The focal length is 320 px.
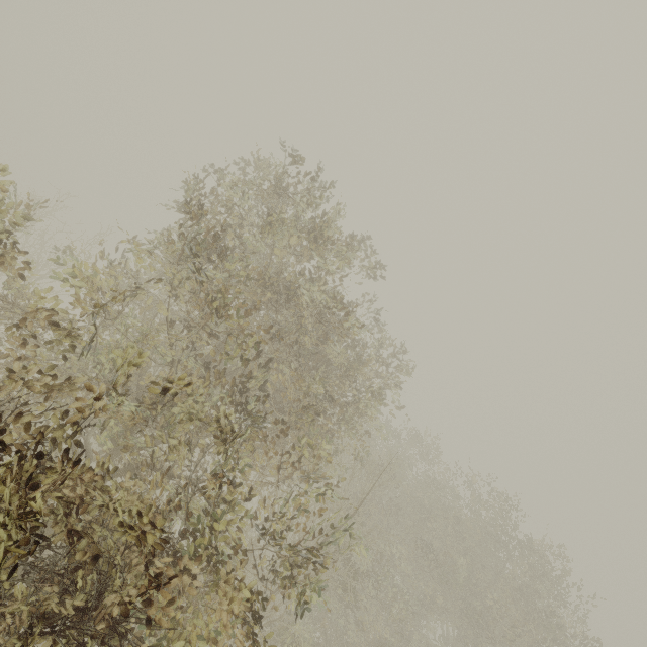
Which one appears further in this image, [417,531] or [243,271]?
[417,531]

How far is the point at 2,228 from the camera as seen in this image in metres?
3.51

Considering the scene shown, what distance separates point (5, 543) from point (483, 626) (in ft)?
48.3

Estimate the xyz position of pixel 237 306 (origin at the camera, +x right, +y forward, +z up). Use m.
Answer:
(-1.28, 4.79, 0.25)

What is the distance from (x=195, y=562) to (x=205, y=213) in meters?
4.26

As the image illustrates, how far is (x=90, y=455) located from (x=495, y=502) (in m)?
14.8

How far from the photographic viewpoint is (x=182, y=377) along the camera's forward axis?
9.48 feet

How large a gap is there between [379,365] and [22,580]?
23.7 ft

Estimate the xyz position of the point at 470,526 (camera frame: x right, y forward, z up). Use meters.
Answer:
(6.05, 13.31, -8.34)

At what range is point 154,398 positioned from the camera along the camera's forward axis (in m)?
5.89

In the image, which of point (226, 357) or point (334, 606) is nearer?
point (226, 357)

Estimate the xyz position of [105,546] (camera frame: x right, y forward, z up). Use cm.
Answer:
(-247, 367, -253)

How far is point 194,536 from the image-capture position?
4176mm

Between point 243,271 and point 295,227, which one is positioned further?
point 295,227

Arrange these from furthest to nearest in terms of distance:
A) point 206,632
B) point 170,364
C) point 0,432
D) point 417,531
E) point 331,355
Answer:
1. point 417,531
2. point 331,355
3. point 170,364
4. point 206,632
5. point 0,432

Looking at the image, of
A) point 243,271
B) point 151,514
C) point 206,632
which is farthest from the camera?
point 243,271

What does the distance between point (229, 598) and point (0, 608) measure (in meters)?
1.93

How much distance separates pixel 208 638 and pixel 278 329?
4.61 metres

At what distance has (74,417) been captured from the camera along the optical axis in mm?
2393

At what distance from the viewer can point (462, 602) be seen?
12.8m

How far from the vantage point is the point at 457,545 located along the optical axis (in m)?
13.8

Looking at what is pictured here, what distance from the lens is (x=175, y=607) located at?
378 cm

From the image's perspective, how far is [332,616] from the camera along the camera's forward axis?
39.2 ft
